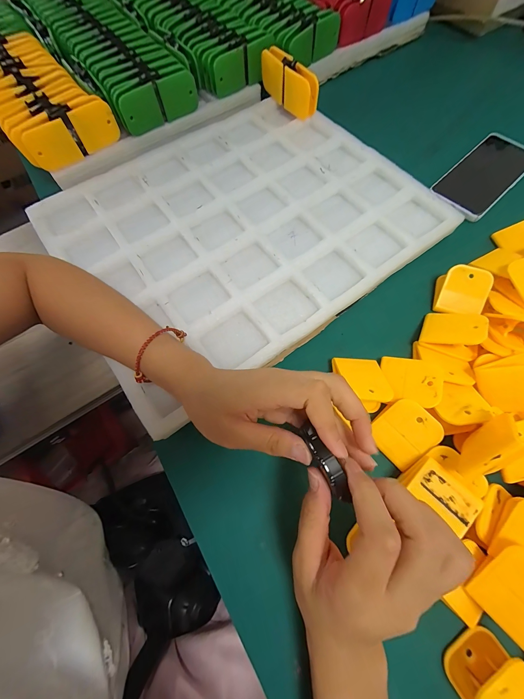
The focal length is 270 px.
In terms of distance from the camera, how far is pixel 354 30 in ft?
1.500

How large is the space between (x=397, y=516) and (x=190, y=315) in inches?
9.48

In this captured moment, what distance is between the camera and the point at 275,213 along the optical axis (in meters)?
0.337

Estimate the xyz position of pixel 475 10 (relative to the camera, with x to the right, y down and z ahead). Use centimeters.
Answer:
(39.5, -62.7, 49.2)

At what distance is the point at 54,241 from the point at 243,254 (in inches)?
9.11

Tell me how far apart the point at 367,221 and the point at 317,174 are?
101 millimetres

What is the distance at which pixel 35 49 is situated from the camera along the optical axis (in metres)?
0.370

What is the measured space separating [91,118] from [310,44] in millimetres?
363

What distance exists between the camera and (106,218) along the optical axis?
33.7 centimetres

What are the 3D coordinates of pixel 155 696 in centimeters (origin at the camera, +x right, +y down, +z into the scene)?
(-11.9, 38.8, 29.7)

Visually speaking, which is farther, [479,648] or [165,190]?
[165,190]

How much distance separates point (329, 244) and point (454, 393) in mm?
206

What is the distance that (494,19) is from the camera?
502 millimetres

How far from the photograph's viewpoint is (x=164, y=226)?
0.332 meters

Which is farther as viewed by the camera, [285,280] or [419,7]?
[419,7]

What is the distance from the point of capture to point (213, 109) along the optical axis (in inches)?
16.63

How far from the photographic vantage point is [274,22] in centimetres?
42.0

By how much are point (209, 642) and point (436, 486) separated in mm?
322

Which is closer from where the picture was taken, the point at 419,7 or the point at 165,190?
the point at 165,190

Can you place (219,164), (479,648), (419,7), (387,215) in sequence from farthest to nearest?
1. (419,7)
2. (219,164)
3. (387,215)
4. (479,648)

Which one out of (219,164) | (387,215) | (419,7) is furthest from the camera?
(419,7)

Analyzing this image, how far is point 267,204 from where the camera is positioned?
343 mm

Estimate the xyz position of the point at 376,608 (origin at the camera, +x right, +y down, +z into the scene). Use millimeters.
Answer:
(57, 128, 131)
